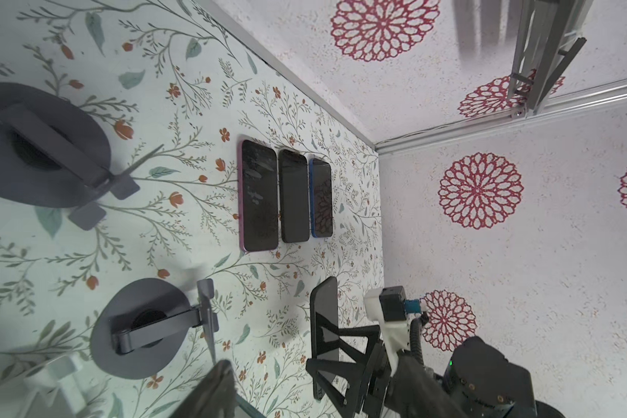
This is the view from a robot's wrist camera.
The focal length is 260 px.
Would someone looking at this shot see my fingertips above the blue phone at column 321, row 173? no
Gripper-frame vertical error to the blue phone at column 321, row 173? down by 5.5 cm
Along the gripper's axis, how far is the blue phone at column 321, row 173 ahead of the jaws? 44.6 cm
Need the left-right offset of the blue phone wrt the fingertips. right by 1.2 cm
